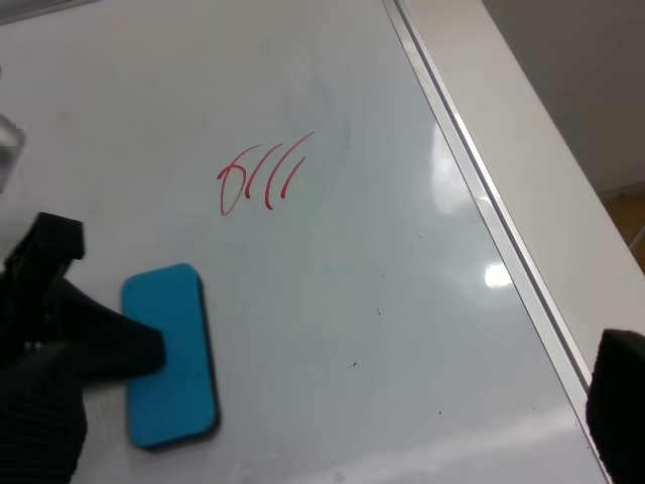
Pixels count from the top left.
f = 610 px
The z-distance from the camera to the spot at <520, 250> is 40.9 centimeters.
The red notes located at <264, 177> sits 47.9 centimeters from the camera.
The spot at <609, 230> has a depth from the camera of 40.6 centimeters.
